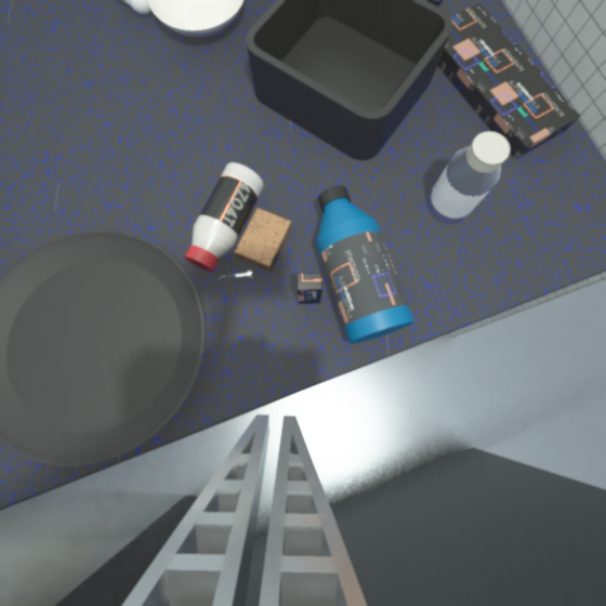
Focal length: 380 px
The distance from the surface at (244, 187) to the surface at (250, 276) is 8.6 cm.
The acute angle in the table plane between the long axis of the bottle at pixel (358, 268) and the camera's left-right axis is 73°.
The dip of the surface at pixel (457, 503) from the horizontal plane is 90°.
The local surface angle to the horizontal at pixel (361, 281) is 16°.
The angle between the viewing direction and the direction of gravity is 13°.
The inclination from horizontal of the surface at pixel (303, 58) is 0°.
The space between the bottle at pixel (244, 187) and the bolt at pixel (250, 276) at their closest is 0.8 cm.
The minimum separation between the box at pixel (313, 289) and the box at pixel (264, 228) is 3.3 cm.
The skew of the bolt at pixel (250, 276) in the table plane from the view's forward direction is 84°.
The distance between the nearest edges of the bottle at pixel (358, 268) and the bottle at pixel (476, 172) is 6.9 cm.
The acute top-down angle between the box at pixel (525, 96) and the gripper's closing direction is 58°.
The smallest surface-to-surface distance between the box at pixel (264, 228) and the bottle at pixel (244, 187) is 0.4 cm.
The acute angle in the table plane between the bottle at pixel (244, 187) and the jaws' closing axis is 67°.
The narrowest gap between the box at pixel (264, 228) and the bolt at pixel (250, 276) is 0.6 cm.
